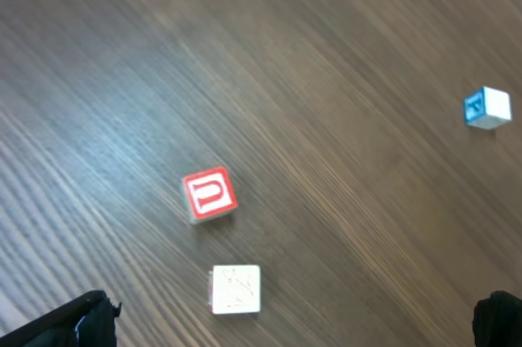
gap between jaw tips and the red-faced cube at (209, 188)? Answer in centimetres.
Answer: 17.7 cm
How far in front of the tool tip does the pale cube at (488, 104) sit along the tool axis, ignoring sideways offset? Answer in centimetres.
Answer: 29.0 cm
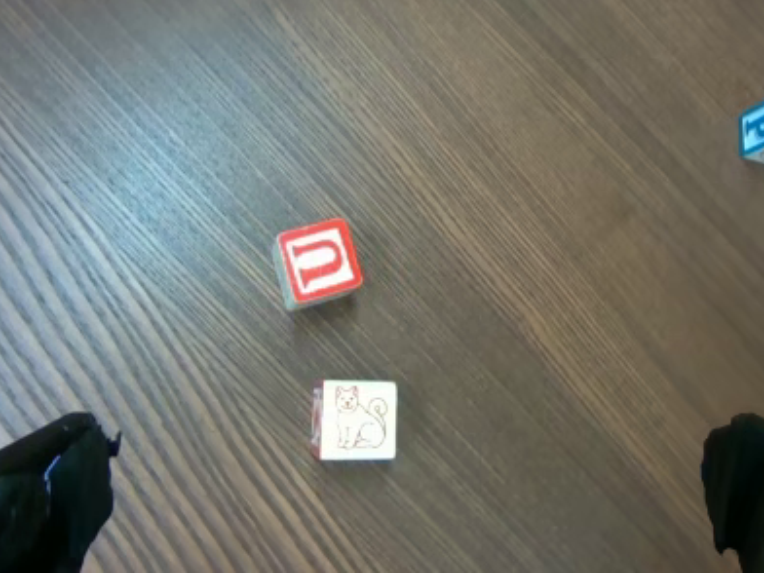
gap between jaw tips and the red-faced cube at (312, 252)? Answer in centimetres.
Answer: 17.3 cm
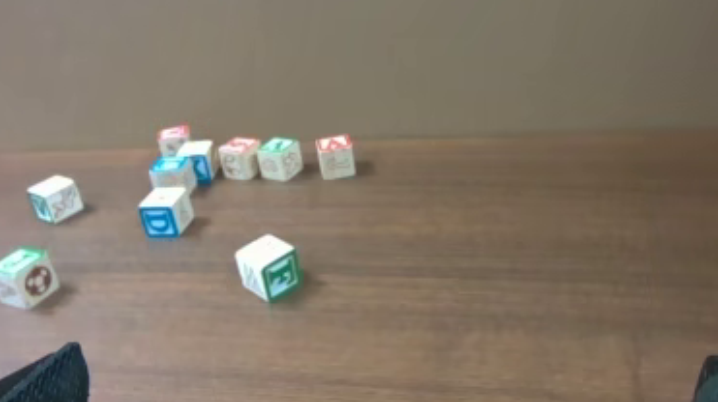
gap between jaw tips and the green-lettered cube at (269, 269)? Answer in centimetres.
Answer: 33.1 cm
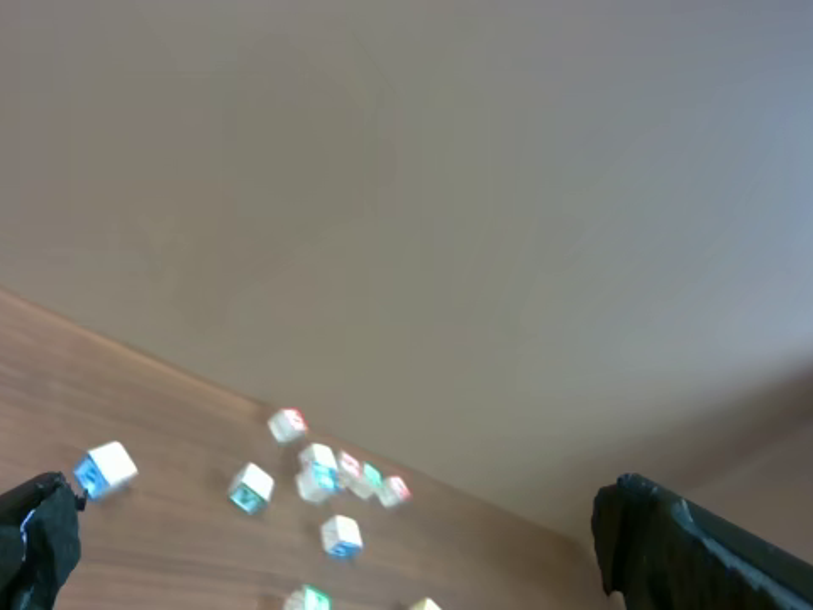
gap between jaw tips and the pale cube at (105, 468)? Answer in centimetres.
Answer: 40.4 cm
